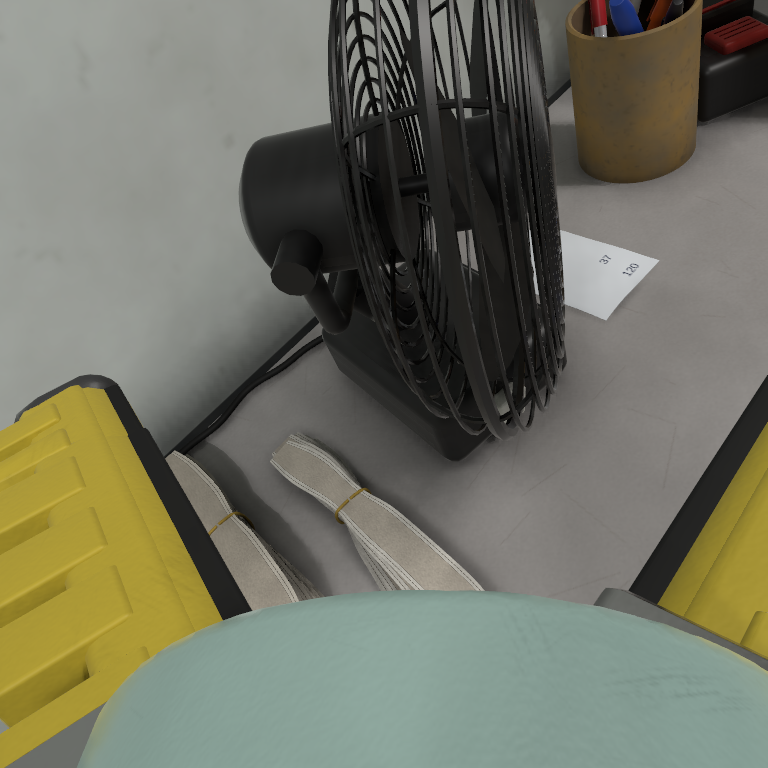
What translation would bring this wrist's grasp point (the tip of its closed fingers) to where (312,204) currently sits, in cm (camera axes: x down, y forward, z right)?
(-7.3, 15.1, -4.0)

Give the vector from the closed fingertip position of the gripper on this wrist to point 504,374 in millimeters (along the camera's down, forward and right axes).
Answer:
(-5, 94, 26)

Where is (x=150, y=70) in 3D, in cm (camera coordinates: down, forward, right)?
(-17.5, 37.9, -13.1)

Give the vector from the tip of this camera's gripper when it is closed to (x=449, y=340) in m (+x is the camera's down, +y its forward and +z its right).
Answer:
(-0.027, 0.271, 0.026)

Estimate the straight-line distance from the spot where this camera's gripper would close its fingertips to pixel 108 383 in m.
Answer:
0.060

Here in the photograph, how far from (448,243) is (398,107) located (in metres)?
0.150

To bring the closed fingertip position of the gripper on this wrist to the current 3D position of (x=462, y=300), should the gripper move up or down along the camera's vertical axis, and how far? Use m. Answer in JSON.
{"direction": "up", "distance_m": 0.026}

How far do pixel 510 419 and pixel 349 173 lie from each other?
12.6 cm

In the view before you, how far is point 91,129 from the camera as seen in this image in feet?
1.210

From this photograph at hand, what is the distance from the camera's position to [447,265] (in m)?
0.186

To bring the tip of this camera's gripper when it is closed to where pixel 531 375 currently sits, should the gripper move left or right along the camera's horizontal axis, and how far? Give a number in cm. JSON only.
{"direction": "right", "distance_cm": 3.6}

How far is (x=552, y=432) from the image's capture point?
1.265 ft

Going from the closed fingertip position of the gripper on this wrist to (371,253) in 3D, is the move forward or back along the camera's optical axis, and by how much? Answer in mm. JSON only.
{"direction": "forward", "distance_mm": 82}

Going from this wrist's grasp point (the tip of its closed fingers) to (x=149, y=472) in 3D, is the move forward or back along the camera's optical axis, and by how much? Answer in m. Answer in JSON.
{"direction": "back", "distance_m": 0.022}

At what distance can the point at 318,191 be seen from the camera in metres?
0.266

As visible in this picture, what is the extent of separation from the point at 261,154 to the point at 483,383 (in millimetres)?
140

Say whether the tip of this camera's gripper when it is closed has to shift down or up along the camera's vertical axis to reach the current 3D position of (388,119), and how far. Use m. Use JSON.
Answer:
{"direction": "up", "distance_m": 0.072}

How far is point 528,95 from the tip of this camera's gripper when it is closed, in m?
0.119

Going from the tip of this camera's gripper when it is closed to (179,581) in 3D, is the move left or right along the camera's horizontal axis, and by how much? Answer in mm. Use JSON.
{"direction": "left", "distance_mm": 35}

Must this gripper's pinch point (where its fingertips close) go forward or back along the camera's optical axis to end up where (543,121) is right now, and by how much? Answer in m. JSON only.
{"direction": "forward", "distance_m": 0.104}
